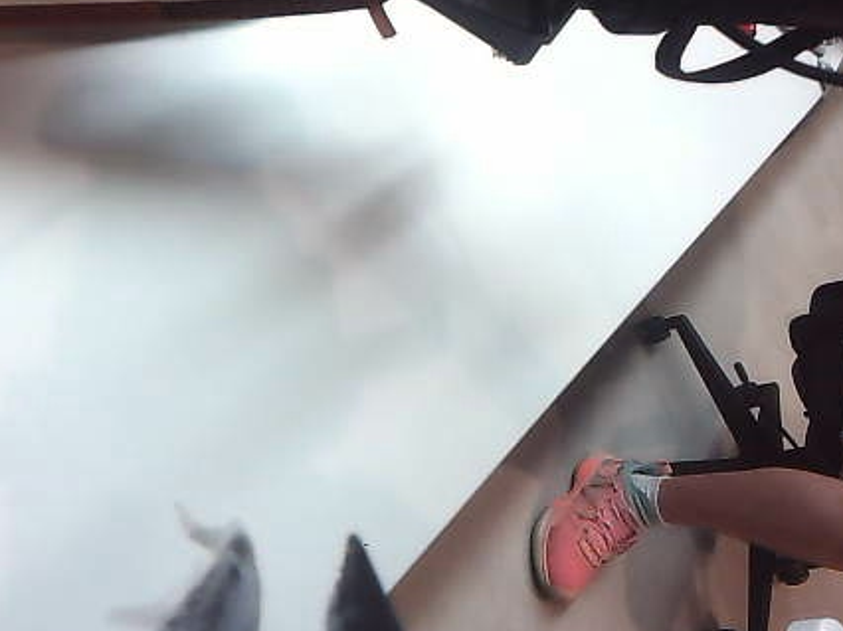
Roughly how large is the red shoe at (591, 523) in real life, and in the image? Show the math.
Physical span ≈ 21.7 cm
Endpoints: (541, 590), (621, 484)
Span in pixels = √((621 − 541)² + (590 − 484)²) = 133 px
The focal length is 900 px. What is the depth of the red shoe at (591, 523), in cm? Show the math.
Depth = focal length × physical span / span in pixels = 900 × 21.7 / 133 = 146.8 cm
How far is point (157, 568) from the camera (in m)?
0.262
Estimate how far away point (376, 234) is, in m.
0.377
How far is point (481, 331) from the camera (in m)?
0.401
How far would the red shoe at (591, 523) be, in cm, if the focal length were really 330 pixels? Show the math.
Depth = focal length × physical span / span in pixels = 330 × 21.7 / 133 = 53.8 cm
